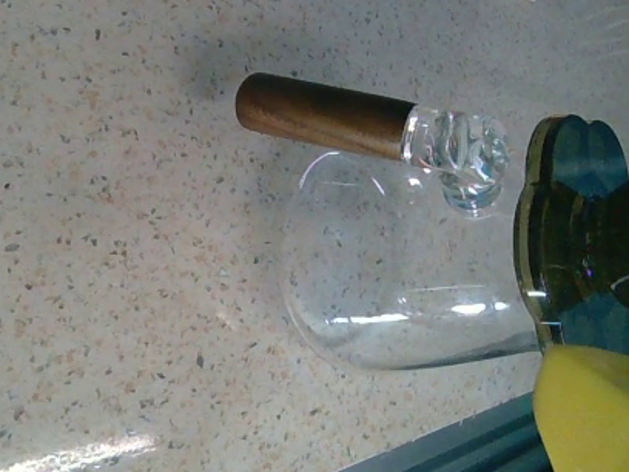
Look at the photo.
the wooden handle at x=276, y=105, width 2.0 centimetres.
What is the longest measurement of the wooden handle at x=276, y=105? 6.0 centimetres.
